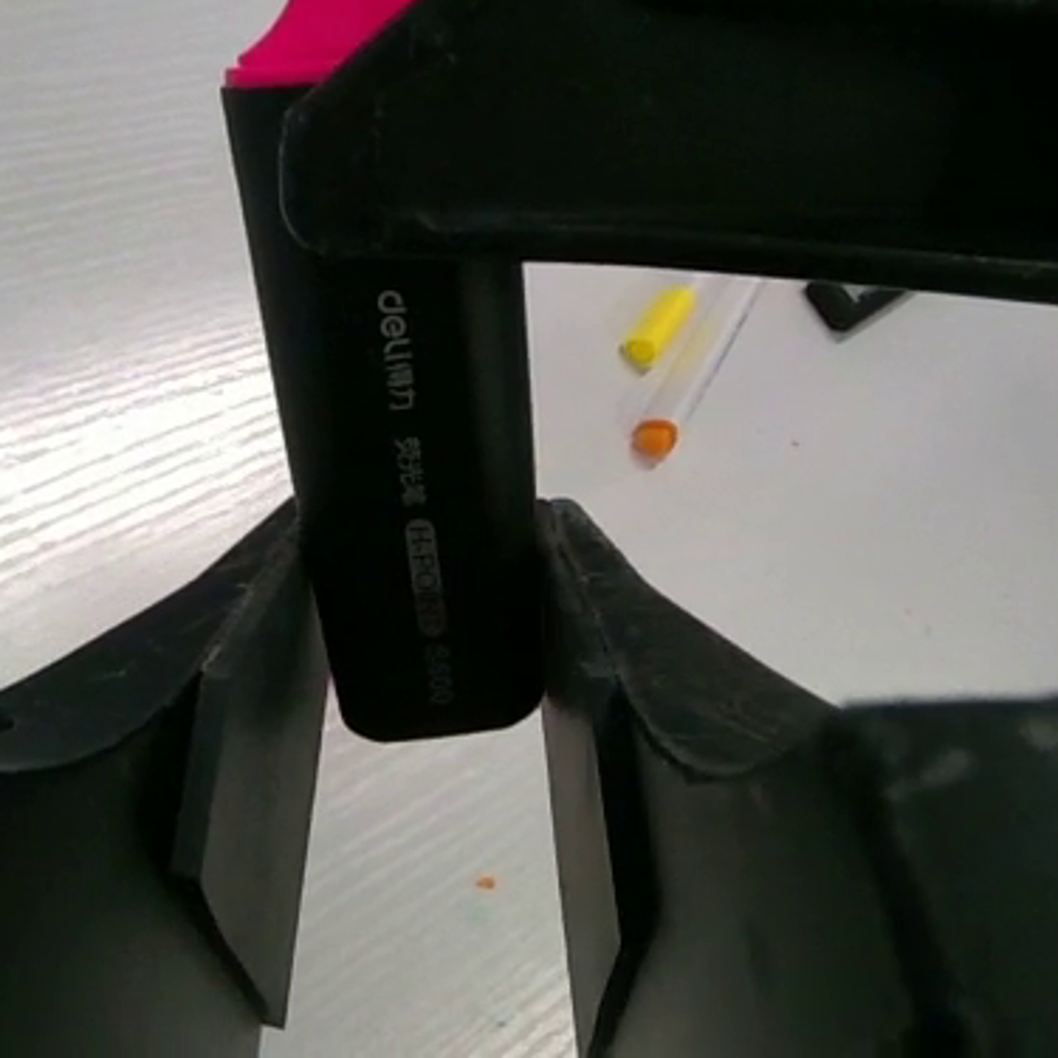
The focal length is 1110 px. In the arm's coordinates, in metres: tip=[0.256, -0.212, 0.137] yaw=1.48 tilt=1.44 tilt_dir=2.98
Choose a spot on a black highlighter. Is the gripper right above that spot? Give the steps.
Black highlighter: pixel (404, 523)
Spot straight below the gripper: (432, 517)
Gap right in the picture ≈ -0.014 m
Gap up in the picture ≈ -0.013 m
Picture right, in the arm's axes = (cos(yaw), sin(yaw)) = (cos(1.48), sin(1.48)) = (0.091, 0.996)
Picture up, in the arm's axes = (-sin(yaw), cos(yaw)) = (-0.996, 0.091)
Move = gap right · picture right + gap up · picture up = -0.014 · (0.091, 0.996) + (-0.013) · (-0.996, 0.091) = (0.012, -0.015) m
Target = tip + move = (0.256, -0.212) + (0.012, -0.015) = (0.268, -0.227) m
Distance to move = √(0.012² + (-0.015)²) = 0.019 m
Lined up (within 0.02 m)? 0.019 < 0.02, so yes
